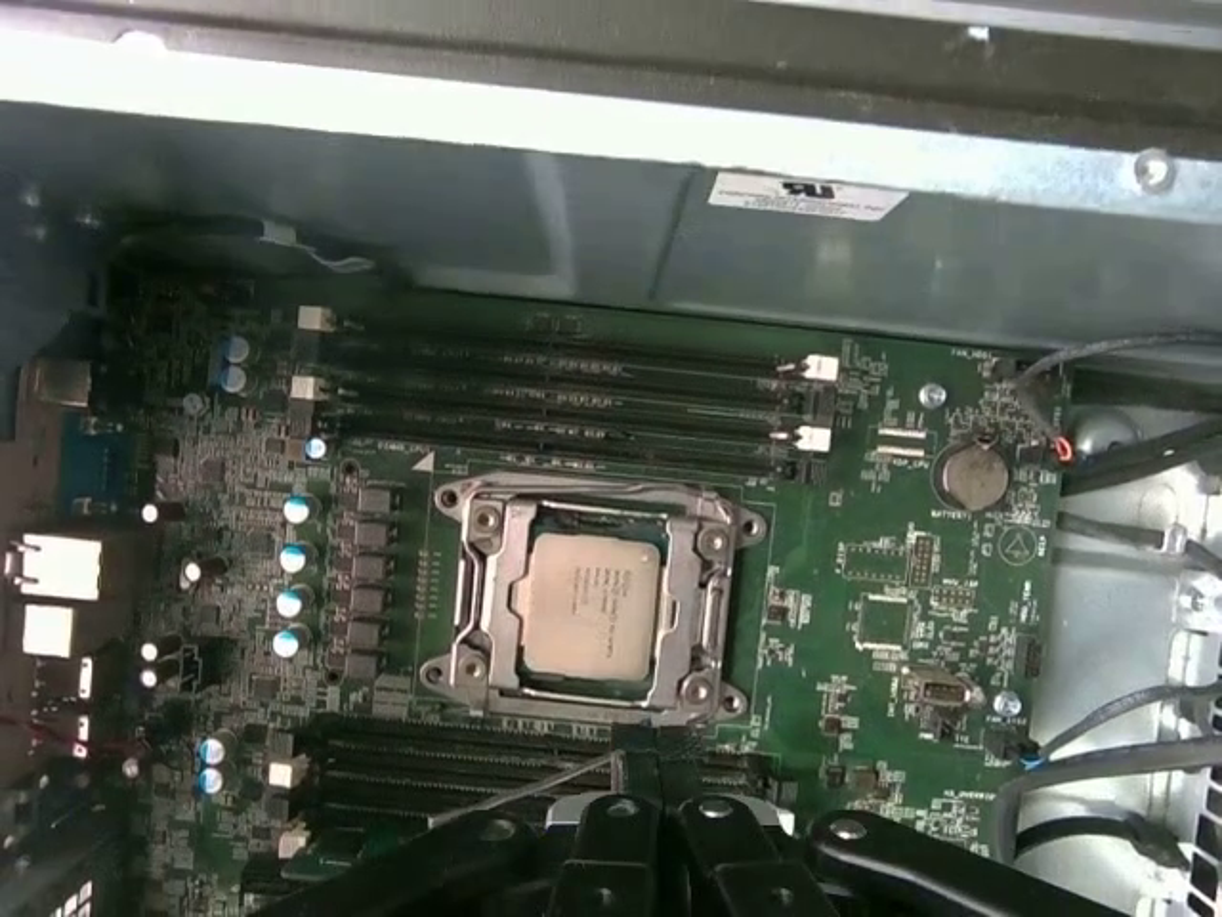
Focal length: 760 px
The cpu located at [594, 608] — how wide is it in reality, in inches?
1.7 in
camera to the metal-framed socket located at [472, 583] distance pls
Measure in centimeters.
23.5 cm
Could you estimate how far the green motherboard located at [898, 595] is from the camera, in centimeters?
24.0 cm
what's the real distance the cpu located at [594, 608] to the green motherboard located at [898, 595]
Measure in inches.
3.8 in
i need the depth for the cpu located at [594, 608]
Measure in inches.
9.1 in
